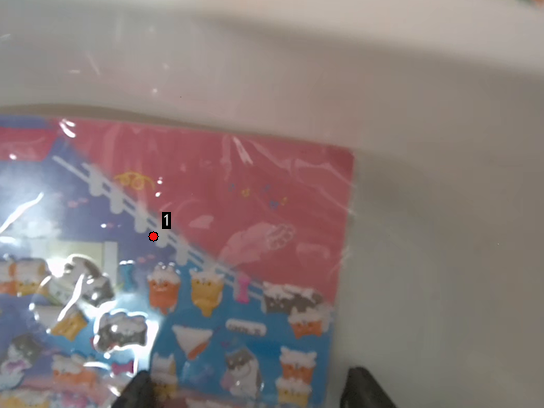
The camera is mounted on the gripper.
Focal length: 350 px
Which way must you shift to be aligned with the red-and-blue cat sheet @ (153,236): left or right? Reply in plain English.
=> left
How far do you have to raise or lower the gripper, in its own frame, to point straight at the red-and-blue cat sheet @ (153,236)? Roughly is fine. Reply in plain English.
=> Jog 0.04 m up.
